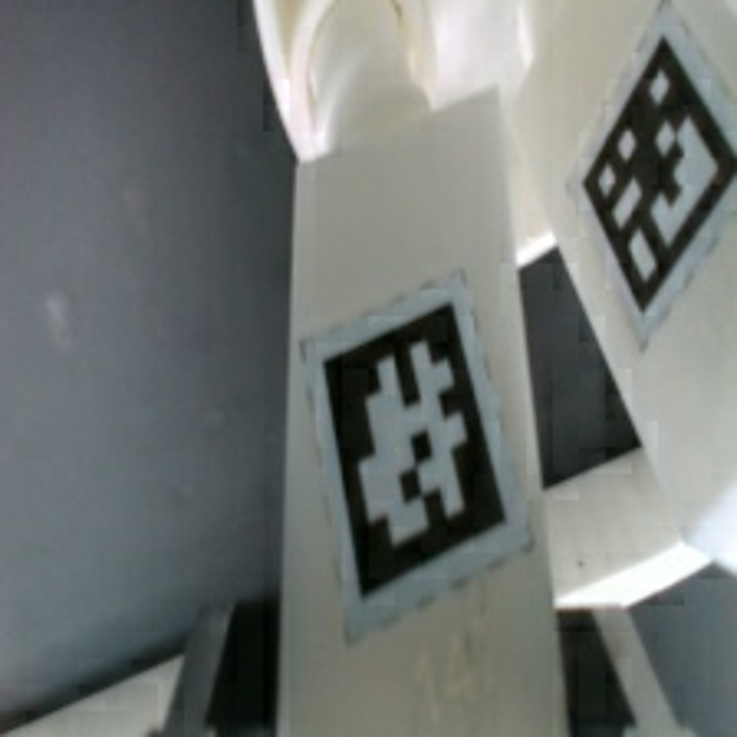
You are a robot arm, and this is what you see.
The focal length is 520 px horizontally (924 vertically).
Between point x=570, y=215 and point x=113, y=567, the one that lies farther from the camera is point x=113, y=567.
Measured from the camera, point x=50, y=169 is 6.0 in away.
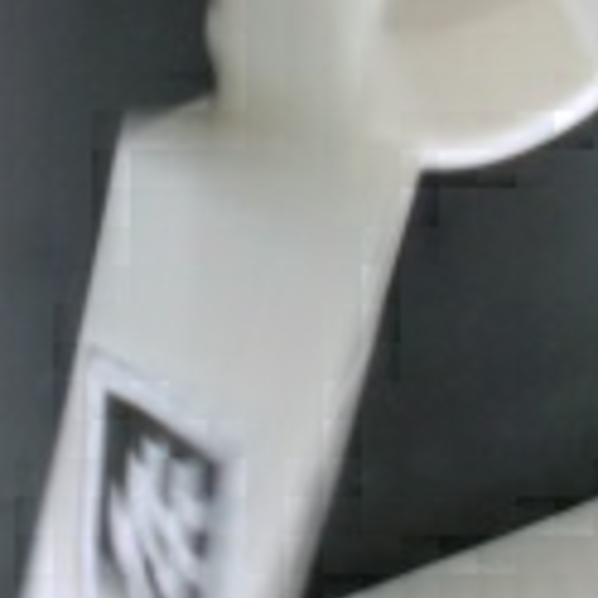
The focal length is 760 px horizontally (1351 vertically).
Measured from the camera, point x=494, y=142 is 5.5 in away.
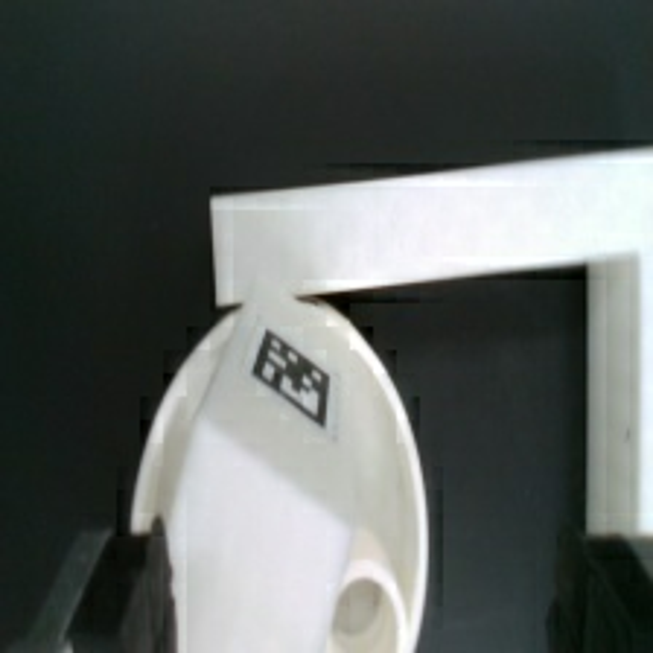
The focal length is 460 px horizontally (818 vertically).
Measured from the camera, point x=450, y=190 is 6.1 in away.
